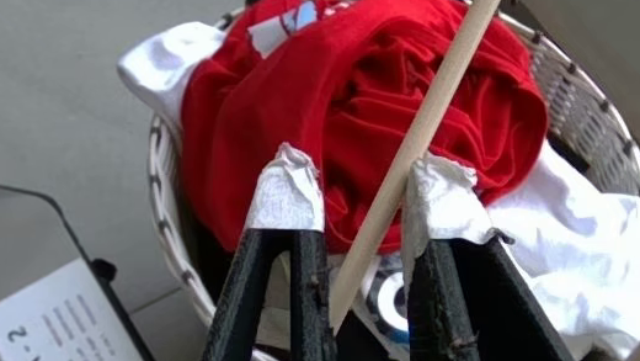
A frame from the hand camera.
Input: Range to the laundry basket @ column 586, row 122, in millimeters? Number only.
Output: 633
Input: Report the point-to-point distance between the red garment @ column 355, row 97 and point column 38, row 354. (in millimeters) Number only.
Output: 298
Input: Along the viewing direction, how far away is the red garment @ column 355, row 97, in millimeters? Number only.
Output: 518
Input: Which of point column 14, row 295 or point column 136, row 38 is the shorter distance from the camera?
Output: point column 14, row 295
Input: Of point column 624, row 285 and point column 197, row 75, which is a longer way from the camera?
Output: point column 197, row 75
Input: Camera distance of point column 288, row 85, in millimeters? Number only.
Output: 501
